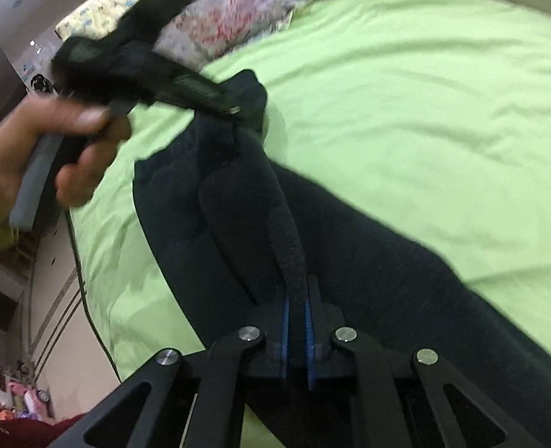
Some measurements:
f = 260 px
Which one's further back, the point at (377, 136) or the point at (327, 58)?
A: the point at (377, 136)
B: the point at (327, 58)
B
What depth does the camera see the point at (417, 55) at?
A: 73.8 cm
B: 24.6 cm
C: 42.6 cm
B
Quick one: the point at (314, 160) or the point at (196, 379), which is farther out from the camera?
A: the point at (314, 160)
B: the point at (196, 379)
A
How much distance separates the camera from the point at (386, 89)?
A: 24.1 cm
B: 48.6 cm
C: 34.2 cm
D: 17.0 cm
A
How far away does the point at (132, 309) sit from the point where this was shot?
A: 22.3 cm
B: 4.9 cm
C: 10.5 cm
A
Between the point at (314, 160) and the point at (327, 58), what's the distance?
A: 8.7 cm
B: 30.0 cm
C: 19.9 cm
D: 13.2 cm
C
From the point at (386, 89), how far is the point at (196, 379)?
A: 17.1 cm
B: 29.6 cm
B
